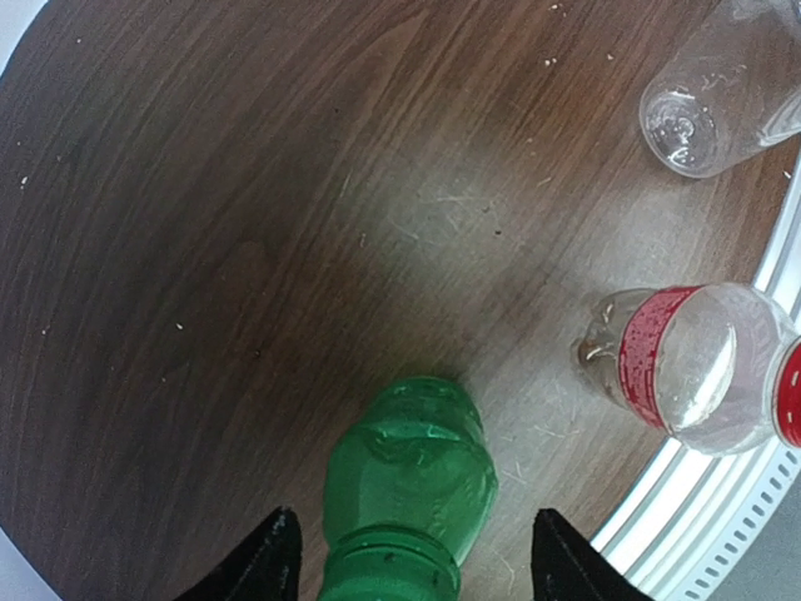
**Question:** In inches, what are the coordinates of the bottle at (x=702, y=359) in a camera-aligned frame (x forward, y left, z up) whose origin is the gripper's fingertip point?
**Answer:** (0.4, -3.4, 1.5)

